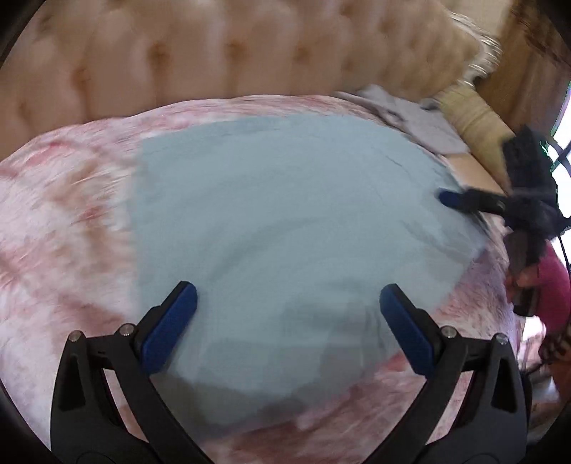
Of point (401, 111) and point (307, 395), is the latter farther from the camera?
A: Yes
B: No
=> B
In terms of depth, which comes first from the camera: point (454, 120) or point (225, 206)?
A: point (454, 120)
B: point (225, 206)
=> B
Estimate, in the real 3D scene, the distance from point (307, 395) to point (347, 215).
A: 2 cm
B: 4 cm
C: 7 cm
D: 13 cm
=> D
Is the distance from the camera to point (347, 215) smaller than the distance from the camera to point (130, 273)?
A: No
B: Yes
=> A
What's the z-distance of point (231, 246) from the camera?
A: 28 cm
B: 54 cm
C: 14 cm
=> C
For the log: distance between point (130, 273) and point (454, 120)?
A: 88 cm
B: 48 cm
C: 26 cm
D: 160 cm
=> A
